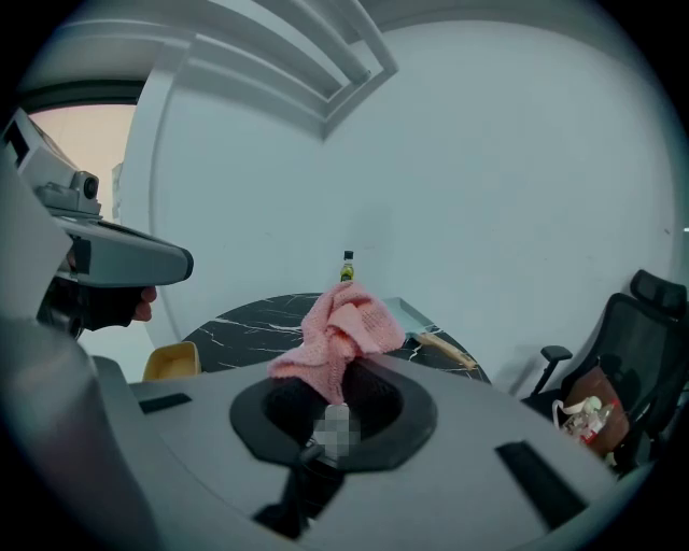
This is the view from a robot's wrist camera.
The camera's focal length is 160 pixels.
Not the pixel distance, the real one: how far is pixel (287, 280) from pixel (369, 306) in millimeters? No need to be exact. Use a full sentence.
The Euclidean distance from pixel (287, 280) to pixel (369, 306) measures 963 mm.
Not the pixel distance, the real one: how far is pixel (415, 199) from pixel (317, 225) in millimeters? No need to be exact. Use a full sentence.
The Euclidean distance from pixel (415, 199) to pixel (317, 225) measures 659 mm.
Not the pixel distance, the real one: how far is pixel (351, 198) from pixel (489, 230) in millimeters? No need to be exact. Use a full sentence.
The Euclidean distance from pixel (351, 198) to pixel (489, 230) measures 743 mm.
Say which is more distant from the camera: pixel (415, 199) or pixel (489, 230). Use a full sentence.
When pixel (415, 199) and pixel (489, 230) are compared by camera distance, the farther is pixel (415, 199).
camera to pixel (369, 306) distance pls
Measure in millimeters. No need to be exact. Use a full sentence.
The image puts pixel (369, 306) at a depth of 108 mm.
